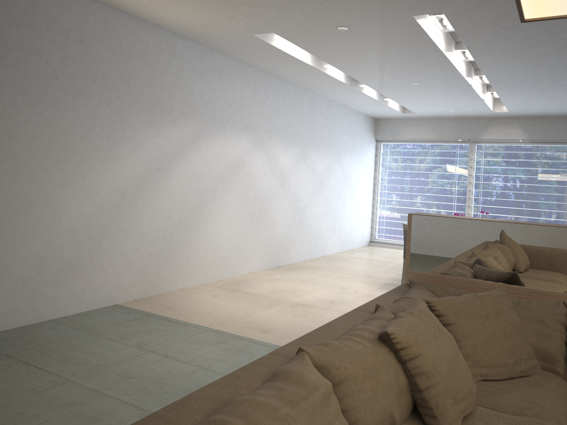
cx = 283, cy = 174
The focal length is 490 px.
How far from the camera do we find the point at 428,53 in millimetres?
4838

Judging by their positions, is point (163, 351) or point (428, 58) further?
point (428, 58)

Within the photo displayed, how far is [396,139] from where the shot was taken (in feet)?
31.2

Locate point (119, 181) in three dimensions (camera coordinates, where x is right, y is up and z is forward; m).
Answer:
(-1.41, -0.07, 4.21)

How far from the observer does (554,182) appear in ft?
27.0

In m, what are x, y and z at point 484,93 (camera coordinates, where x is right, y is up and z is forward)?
(2.94, 1.18, 7.15)

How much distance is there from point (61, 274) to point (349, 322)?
8.97ft

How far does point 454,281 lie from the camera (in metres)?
2.65

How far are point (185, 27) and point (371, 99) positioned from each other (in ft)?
12.7

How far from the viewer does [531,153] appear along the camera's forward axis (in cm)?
843

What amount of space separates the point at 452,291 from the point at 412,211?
23.6 ft

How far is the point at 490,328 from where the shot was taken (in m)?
2.04

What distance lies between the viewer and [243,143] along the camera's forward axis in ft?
19.0

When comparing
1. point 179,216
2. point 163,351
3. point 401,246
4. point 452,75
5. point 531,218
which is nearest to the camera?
point 163,351

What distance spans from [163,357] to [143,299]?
4.92ft

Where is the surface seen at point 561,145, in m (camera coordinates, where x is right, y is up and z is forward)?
(4.65, 0.48, 8.17)

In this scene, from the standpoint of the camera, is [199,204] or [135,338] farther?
[199,204]

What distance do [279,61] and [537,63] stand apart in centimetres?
267

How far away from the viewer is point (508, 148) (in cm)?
861

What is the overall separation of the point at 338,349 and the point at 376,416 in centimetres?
21

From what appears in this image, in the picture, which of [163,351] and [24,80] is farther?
[24,80]

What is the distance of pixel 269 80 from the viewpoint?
20.4ft

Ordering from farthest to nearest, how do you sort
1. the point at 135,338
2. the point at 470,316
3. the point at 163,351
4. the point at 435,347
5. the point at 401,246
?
the point at 401,246
the point at 135,338
the point at 163,351
the point at 470,316
the point at 435,347
